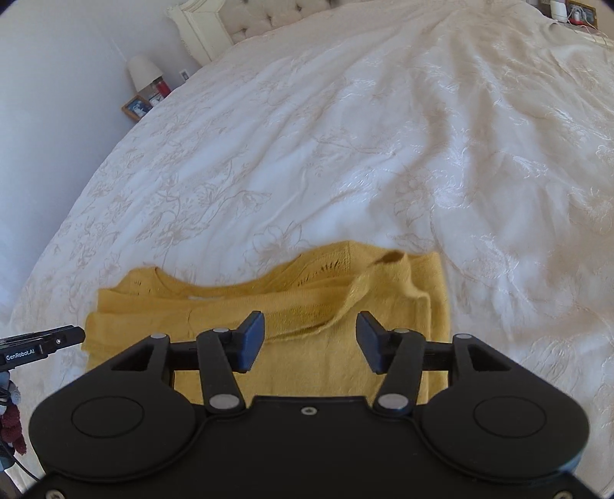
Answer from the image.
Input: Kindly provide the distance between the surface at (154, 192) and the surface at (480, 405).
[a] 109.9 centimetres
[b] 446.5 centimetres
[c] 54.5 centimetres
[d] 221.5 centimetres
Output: c
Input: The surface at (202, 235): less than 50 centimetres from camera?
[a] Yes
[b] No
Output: a
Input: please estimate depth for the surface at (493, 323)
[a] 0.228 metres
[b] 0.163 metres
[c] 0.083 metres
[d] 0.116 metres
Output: b
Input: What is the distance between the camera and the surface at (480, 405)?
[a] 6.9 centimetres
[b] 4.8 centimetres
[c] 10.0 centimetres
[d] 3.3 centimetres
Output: b
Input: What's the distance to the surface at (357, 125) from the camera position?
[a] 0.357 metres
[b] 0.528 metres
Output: a
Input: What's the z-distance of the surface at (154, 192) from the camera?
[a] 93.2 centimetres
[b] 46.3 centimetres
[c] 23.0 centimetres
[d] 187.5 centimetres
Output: b
